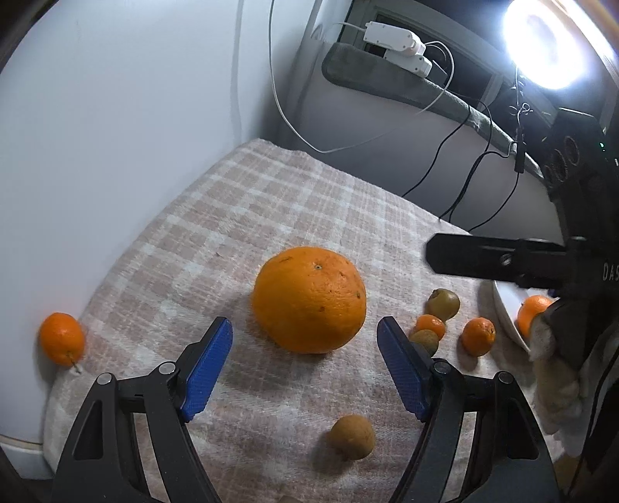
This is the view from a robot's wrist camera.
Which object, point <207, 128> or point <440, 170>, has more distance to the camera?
Point <440, 170>

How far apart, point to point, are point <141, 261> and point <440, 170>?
Approx. 51.9 centimeters

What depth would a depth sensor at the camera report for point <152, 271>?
Approx. 15.6 centimeters

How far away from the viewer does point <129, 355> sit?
Approx. 11.2 centimeters

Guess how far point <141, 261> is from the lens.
Approx. 15.8 centimeters

